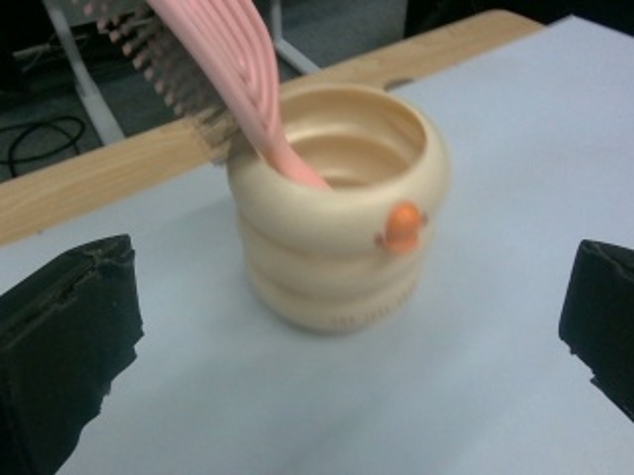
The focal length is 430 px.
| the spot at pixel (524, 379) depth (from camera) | 0.22 metres |
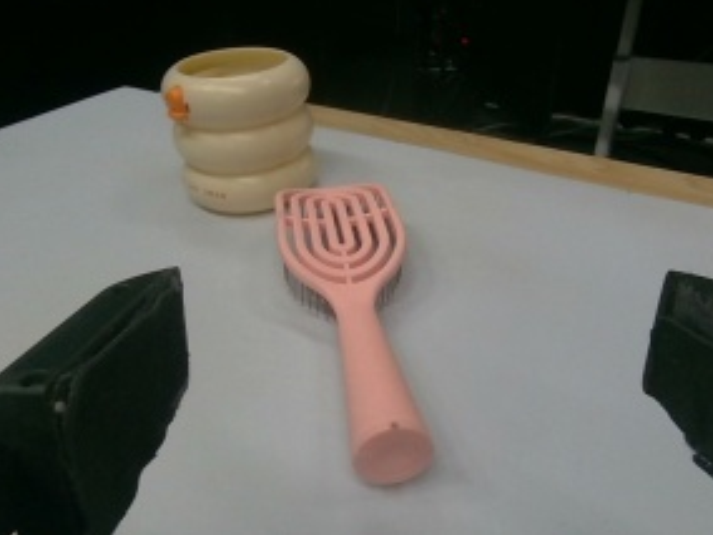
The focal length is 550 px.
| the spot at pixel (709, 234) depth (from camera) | 0.35 metres |
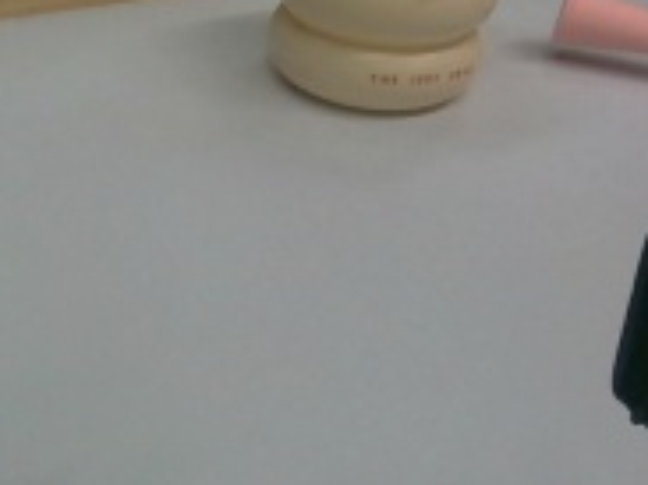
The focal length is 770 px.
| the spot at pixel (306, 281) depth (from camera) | 0.27 metres |
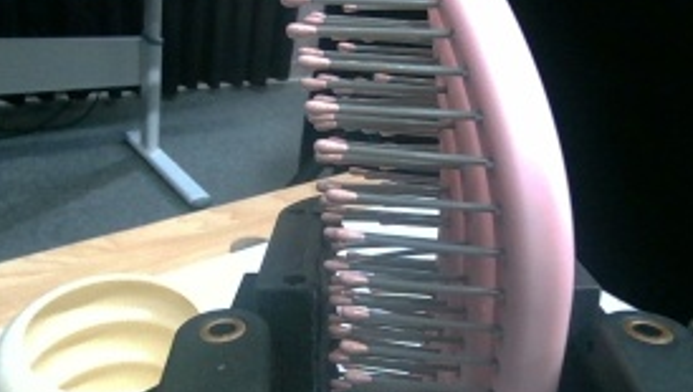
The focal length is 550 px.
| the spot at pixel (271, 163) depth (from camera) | 2.01 metres |
